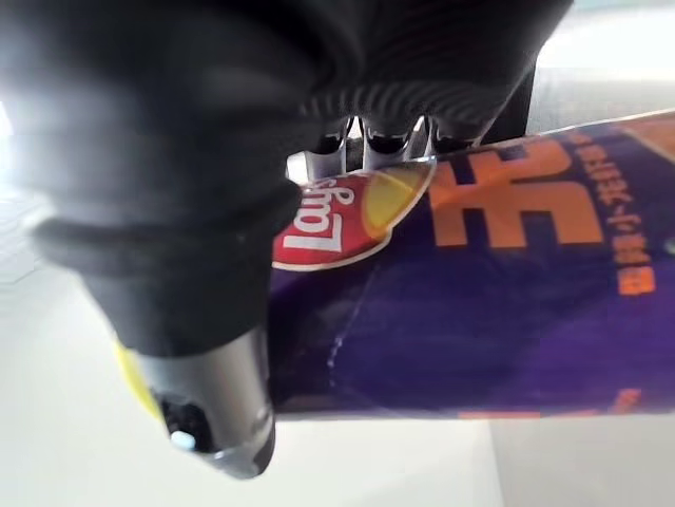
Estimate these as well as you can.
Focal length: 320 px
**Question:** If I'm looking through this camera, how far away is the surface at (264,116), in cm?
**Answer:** 4.8 cm.

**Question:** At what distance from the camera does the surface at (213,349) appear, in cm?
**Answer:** 6.3 cm.

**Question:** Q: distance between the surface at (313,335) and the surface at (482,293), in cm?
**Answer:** 4.2 cm.

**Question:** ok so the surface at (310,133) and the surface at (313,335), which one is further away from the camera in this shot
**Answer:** The surface at (313,335).

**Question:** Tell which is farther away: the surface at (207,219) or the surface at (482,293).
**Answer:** The surface at (482,293).

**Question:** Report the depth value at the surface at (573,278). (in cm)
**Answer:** 7.1 cm.

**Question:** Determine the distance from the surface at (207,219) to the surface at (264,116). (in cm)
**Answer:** 1.8 cm.

